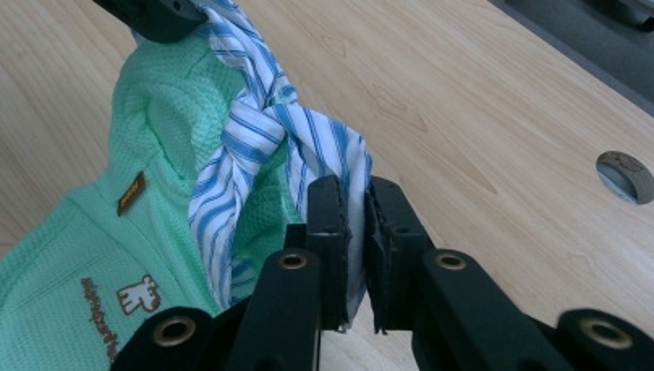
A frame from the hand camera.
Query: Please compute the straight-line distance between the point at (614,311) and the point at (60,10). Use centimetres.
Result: 48.6cm.
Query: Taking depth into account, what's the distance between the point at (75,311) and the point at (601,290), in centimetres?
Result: 32.6cm.
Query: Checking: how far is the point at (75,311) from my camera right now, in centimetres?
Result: 18.9cm.
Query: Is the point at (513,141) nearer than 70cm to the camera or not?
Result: Yep.
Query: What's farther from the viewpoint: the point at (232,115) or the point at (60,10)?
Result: The point at (60,10).
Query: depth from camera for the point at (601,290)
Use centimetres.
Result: 23.8cm.
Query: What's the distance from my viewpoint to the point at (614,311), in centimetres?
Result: 23.3cm.
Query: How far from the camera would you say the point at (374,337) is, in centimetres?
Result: 20.9cm.
